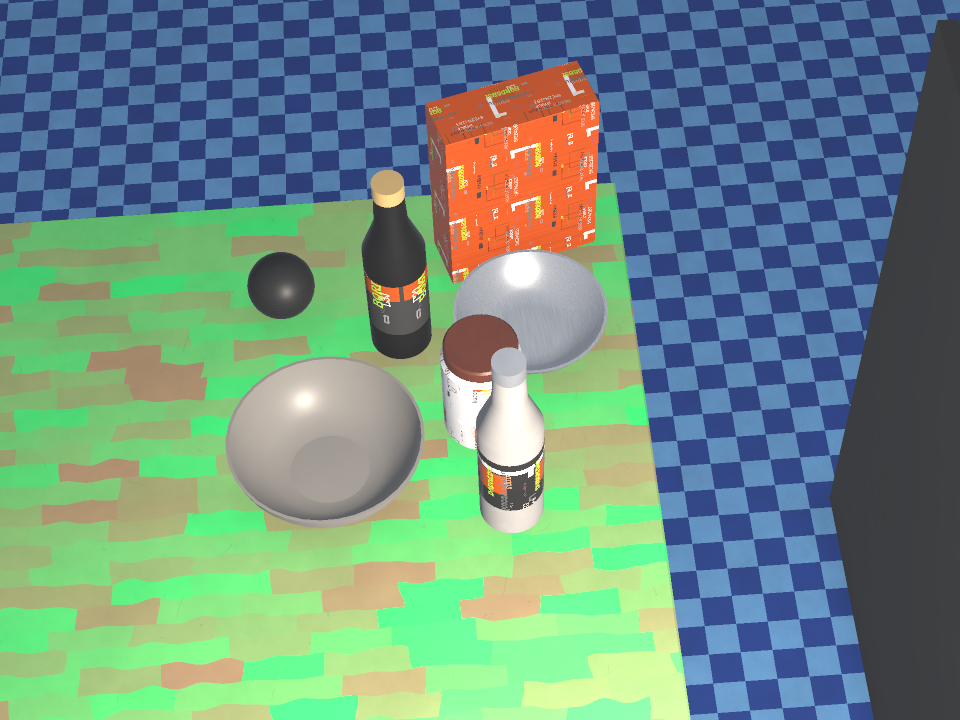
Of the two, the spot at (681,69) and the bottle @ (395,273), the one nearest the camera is the bottle @ (395,273).
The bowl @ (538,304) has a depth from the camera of 1.99 metres.
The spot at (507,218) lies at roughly 1.96 metres from the camera.
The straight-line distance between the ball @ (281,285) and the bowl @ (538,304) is 0.26 metres.
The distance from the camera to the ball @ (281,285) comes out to 1.94 metres.
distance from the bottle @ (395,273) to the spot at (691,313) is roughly 1.06 metres
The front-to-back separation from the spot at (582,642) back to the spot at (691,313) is 1.07 metres.
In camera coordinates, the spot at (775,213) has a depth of 2.95 metres.
